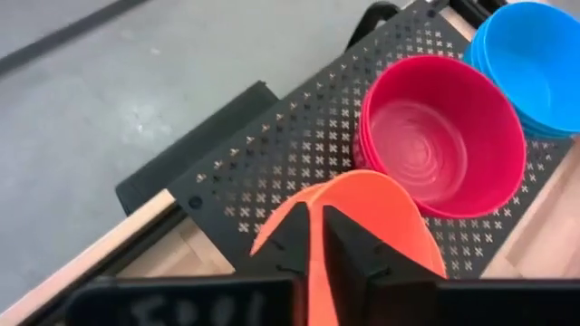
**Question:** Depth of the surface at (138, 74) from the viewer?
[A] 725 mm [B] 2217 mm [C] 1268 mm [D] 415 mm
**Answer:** C

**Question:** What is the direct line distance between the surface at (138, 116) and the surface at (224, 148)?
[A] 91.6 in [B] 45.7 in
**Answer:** B

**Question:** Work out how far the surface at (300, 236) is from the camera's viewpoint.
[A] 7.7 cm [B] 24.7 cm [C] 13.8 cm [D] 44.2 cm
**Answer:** A

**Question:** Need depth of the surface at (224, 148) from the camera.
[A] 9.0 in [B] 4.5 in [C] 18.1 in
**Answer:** A

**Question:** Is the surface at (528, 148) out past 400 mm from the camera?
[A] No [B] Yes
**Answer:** A

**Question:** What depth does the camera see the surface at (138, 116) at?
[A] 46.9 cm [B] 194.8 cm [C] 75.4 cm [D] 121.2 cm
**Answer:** D

